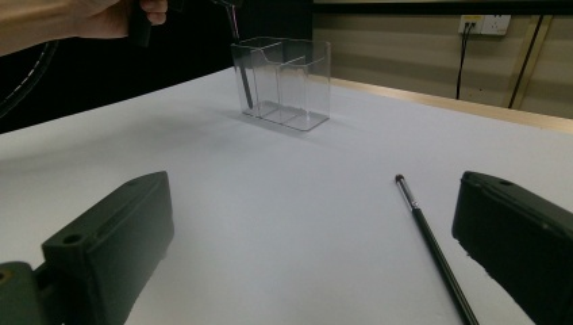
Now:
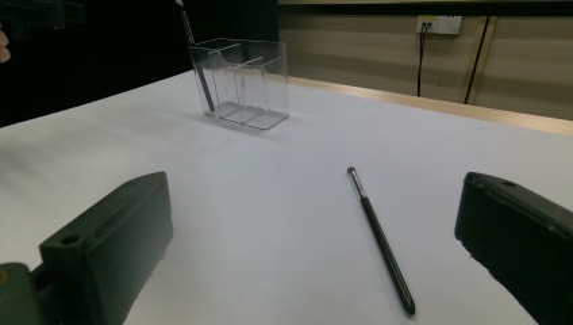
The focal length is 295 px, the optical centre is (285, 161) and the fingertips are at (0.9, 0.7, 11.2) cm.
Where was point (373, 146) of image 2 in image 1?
[421, 153]
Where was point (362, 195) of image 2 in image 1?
[414, 206]
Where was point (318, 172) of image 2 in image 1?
[362, 178]
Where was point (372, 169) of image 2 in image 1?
[419, 177]
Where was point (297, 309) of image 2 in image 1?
out of view
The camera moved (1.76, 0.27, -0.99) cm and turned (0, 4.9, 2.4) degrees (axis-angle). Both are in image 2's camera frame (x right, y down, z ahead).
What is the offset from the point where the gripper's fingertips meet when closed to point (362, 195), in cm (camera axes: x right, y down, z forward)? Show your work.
Match in image 1: (414, 206)
Lens distortion: small
Without the rotation = (414, 206) rotated by (0, -4.9, -2.4) degrees = (387, 200)
Shift in x = 387 − 362 = 25 px
Pixels from centre = 387 − 285 = 102 px
Depth = (focal length × move right − pixels from centre × move ahead) ÷ shift = (295 × 1.76 − 102 × (-0.99)) ÷ 25 = (519.2 − (-100.98)) ÷ 25 = 620.18 ÷ 25 = 24.8 cm
Right of the camera = (x − centre x) × depth ÷ focal length = (362 − 285) × 24.8 ÷ 295 = 6.5 cm
Down from the camera = (y − centre y) × depth ÷ focal length = (195 − 161) × 24.8 ÷ 295 = 2.9 cm
From the fingertips = (right, down, depth) − fingertips = (6.5, 2.9, 24.8) − (0.9, 0.7, 11.2) = (5.6, 2.2, 13.6) cm
Between the fingers? no
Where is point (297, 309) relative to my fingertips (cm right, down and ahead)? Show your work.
Match in image 1: out of view, so can't triangulate
Depth ≈ 17.8 cm
Right of the camera = (x − centre x) × depth ÷ focal length = (297 − 285) × 17.8 ÷ 295 = 0.7 cm
Down from the camera = (y − centre y) × depth ÷ focal length = (309 − 161) × 17.8 ÷ 295 = 8.9 cm
From the fingertips = (right, down, depth) − fingertips = (0.7, 8.9, 17.8) − (0.9, 0.7, 11.2) = (-0.2, 8.2, 6.6) cm
Between the fingers? no
